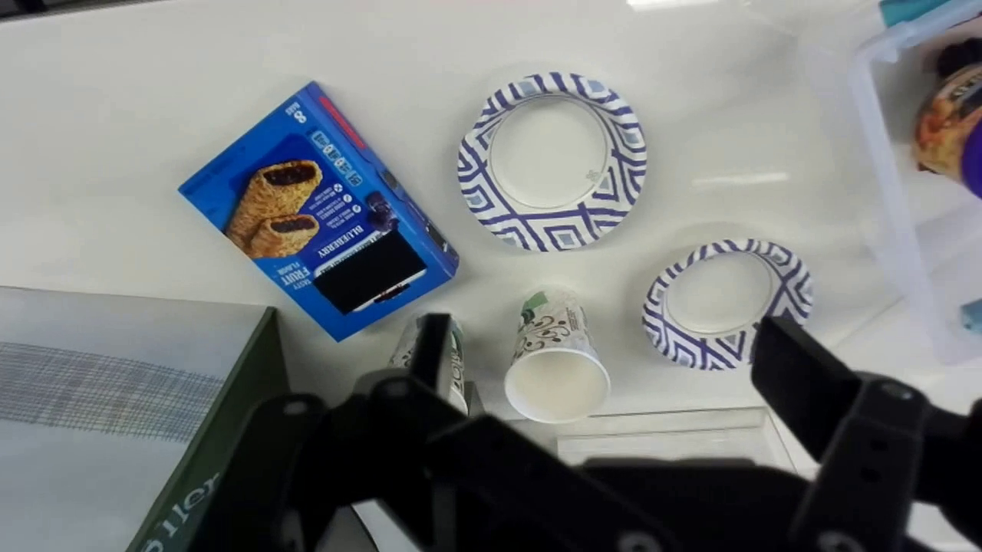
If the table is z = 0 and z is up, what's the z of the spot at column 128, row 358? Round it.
8 cm
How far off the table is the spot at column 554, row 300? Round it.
3 cm
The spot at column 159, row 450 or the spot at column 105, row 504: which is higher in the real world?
The spot at column 105, row 504
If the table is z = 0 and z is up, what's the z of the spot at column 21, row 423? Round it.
16 cm
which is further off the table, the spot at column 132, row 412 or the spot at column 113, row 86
The spot at column 132, row 412
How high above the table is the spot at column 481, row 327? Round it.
0 cm
